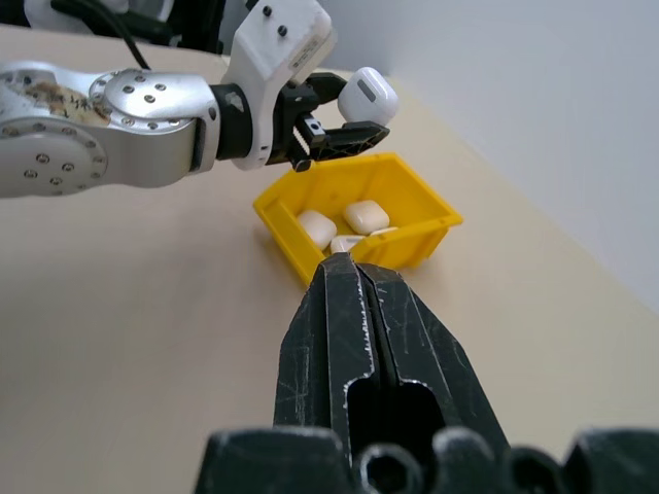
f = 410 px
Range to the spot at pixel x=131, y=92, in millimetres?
Estimated at 229 mm.

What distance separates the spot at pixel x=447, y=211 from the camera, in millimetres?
Somewhere near 434 mm.

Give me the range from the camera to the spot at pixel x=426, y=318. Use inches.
About 2.7 in from the camera.

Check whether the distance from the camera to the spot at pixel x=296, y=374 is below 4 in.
yes

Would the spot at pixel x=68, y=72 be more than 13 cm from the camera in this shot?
yes

